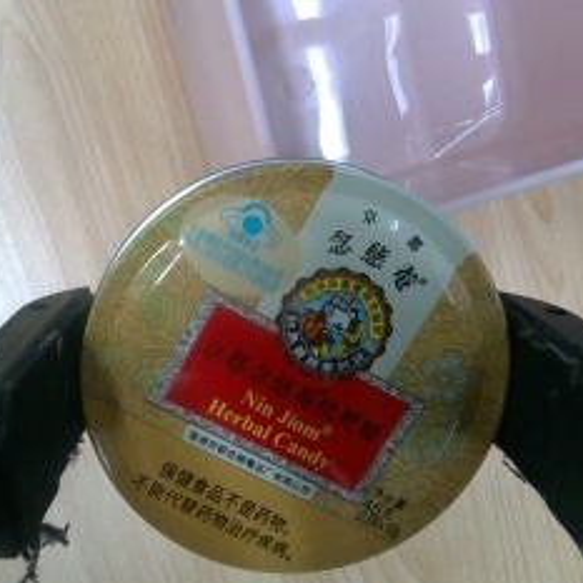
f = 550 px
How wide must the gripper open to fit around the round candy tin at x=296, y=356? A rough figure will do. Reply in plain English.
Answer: Probably around 65 millimetres.
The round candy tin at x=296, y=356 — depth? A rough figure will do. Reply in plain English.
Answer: 82 millimetres from the camera.
